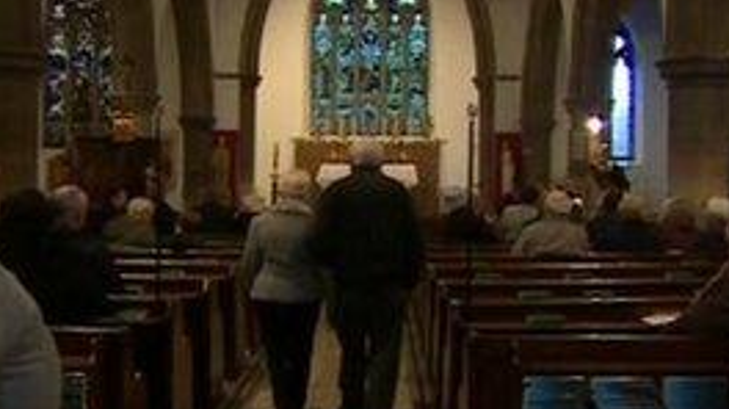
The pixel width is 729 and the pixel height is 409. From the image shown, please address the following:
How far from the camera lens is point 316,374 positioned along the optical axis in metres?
8.46

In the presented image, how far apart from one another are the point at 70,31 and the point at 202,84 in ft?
9.44

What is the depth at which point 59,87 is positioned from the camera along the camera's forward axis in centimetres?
2226

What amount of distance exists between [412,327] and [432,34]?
1386 centimetres

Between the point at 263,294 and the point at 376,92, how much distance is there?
1713 cm

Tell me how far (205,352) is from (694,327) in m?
3.09

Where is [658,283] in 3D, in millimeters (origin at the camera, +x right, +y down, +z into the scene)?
(1571, 419, 6888)

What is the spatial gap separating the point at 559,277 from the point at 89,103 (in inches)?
637

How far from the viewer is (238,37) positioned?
21.8 metres

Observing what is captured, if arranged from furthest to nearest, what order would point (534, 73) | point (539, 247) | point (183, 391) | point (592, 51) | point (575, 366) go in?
point (534, 73)
point (592, 51)
point (539, 247)
point (183, 391)
point (575, 366)

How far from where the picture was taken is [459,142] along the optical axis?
901 inches

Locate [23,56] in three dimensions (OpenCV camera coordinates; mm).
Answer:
(-2861, -1239, 10580)

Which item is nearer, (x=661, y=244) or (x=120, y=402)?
(x=120, y=402)

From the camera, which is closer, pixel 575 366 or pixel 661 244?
pixel 575 366

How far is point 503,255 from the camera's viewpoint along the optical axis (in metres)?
9.22

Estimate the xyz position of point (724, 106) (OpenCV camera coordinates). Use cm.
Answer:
(304, -83, 1087)

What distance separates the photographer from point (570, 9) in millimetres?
16303

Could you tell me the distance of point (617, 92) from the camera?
75.5 feet

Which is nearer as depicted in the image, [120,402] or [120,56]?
[120,402]

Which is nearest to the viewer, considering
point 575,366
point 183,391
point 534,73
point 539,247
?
point 575,366

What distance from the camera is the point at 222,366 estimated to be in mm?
7616

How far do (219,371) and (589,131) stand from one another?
9394mm

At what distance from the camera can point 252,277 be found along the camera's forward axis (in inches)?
256
